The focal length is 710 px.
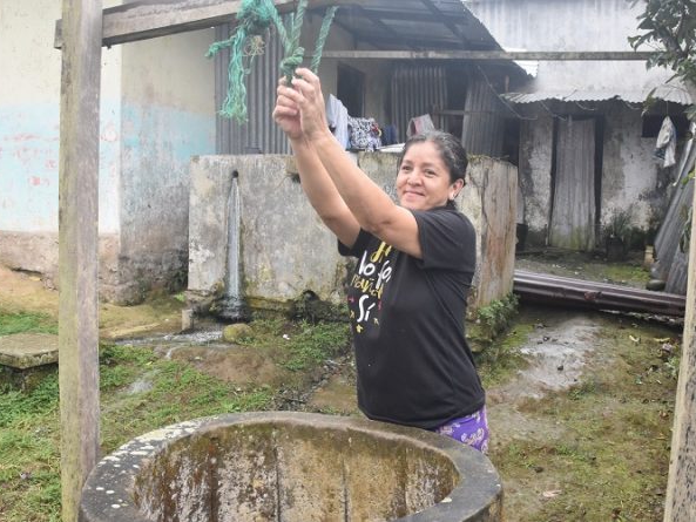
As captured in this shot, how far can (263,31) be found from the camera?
254 cm

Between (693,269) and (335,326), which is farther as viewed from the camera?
(335,326)

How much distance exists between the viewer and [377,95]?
11.7m

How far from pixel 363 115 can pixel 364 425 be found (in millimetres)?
9334

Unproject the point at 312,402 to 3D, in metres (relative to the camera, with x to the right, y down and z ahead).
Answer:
(-0.26, 1.04, 5.18)

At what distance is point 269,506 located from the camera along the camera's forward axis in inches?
101

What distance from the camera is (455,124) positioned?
1226cm

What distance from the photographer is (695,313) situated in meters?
2.14

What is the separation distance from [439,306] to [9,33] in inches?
282

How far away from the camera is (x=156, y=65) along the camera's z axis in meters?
7.56

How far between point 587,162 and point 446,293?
10885mm

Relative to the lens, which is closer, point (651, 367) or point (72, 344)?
point (72, 344)

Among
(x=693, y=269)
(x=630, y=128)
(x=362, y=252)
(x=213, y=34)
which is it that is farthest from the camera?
(x=630, y=128)

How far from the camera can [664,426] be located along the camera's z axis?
16.2 feet

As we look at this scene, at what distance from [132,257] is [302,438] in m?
5.32

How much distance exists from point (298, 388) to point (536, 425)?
177cm

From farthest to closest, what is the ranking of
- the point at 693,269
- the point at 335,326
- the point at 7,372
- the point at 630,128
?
the point at 630,128 > the point at 335,326 > the point at 7,372 > the point at 693,269

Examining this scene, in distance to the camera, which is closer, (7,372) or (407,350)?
(407,350)

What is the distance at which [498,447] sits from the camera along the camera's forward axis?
15.3 ft

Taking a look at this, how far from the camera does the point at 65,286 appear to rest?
278 centimetres

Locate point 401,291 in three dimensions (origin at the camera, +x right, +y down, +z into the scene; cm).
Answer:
(17, 10, 225)

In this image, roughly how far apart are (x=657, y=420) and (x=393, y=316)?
359cm

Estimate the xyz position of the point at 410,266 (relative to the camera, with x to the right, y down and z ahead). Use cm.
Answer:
(20, 2, 227)
